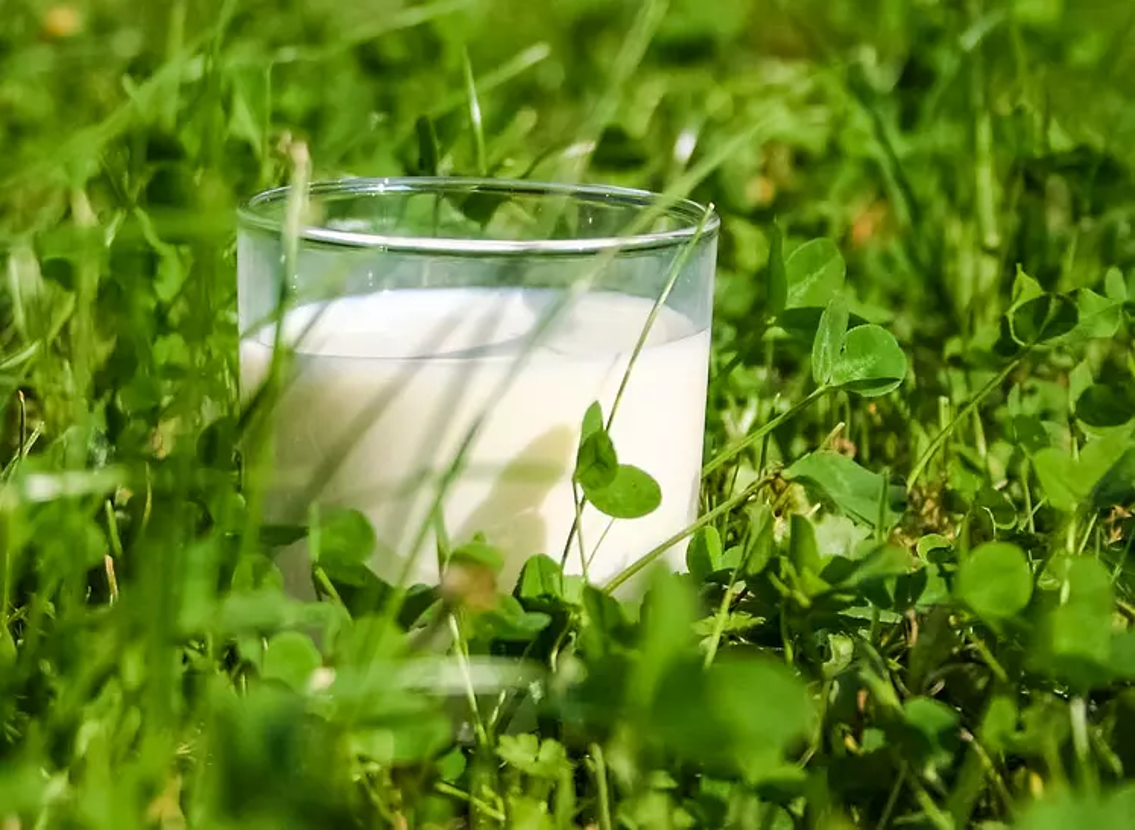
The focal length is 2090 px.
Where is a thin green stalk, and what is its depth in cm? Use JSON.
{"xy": [681, 537], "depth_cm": 32.6}
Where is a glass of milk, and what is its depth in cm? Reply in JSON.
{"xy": [476, 361], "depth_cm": 33.7}
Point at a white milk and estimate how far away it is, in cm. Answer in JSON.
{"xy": [523, 440], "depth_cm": 33.7}
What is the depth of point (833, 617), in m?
0.32
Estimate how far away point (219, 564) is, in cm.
31.6
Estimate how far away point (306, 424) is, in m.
0.34
